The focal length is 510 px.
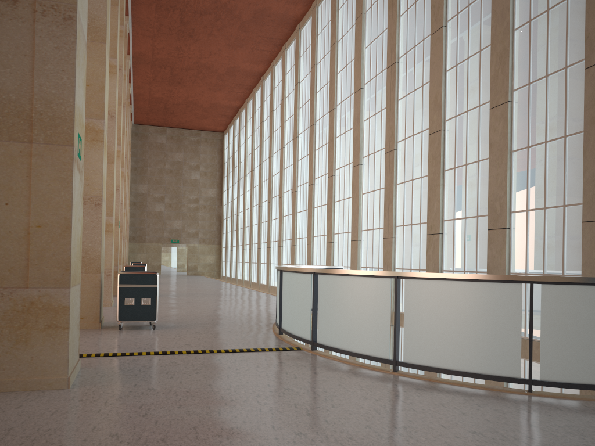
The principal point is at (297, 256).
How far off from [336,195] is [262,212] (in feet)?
53.5

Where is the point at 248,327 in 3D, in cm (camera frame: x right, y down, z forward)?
(-139, 202, 1473)

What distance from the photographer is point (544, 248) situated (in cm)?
1293

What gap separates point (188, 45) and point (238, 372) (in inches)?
1332

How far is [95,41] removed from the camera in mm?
13741

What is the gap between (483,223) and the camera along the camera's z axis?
15.3m

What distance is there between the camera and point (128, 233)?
173ft

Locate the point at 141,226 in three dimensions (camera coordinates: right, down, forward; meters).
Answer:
(-18.02, -3.52, 59.38)

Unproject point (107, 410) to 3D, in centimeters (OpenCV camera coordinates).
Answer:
(-237, 192, 643)

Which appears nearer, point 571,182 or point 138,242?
point 571,182

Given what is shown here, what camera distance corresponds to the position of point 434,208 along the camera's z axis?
17.5 meters

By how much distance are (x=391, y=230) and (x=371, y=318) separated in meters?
11.6

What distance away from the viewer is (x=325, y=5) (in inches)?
1136

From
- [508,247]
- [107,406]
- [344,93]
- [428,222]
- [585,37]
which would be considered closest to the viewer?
[107,406]

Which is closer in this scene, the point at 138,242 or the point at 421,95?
the point at 421,95

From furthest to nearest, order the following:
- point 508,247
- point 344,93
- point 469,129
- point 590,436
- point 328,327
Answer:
point 344,93, point 469,129, point 508,247, point 328,327, point 590,436

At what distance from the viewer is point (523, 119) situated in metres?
13.8

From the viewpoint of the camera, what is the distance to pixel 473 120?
15.9 metres

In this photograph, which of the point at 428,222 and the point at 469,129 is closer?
the point at 469,129

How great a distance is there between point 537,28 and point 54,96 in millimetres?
11996

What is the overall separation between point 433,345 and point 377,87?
53.8 ft

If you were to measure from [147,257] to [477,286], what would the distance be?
181ft

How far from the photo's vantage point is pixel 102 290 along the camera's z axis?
1462 centimetres
